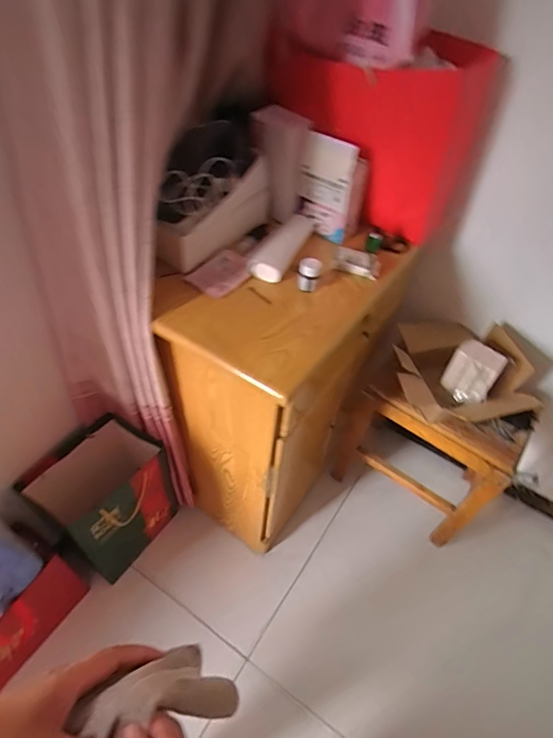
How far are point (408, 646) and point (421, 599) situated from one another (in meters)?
0.12

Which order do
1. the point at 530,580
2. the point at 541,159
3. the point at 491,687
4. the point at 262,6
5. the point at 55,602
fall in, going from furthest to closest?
the point at 530,580, the point at 491,687, the point at 55,602, the point at 541,159, the point at 262,6

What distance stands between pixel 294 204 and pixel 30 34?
48.1cm

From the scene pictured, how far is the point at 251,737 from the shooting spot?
37.38 inches

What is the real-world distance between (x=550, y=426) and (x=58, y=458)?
1.14 m

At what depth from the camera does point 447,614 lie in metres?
1.19

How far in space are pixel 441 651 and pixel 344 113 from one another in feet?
3.97

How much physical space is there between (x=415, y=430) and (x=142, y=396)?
587mm

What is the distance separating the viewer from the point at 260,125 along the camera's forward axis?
2.407 ft

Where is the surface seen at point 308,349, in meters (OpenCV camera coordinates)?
(0.047, -0.029, 0.680)

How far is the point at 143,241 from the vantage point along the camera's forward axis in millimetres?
617

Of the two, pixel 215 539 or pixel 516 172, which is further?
pixel 215 539

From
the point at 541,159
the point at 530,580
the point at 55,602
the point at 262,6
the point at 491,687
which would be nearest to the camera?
the point at 262,6

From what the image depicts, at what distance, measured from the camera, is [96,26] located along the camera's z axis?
444 millimetres

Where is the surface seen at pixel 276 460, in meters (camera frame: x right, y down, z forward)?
(-0.001, 0.163, 0.826)

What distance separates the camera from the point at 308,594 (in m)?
1.20

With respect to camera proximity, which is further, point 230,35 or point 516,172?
point 516,172

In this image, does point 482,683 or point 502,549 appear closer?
point 482,683

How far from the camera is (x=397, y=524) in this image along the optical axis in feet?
4.08

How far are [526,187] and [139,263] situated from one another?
29.12 inches

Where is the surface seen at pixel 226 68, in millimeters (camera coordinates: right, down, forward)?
(-78, -465, 714)

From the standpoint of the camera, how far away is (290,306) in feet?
2.43

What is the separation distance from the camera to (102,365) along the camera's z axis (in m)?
0.87
